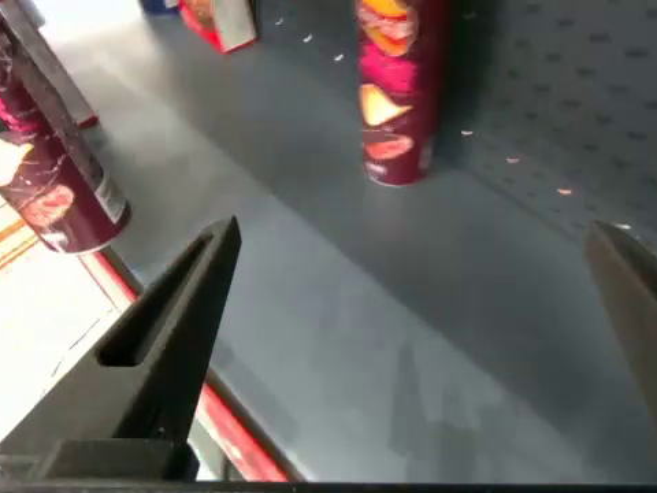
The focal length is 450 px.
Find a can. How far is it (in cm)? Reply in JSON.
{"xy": [404, 25], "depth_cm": 29.7}
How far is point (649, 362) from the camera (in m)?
0.092
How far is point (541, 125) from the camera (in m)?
0.368
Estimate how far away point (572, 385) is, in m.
0.341
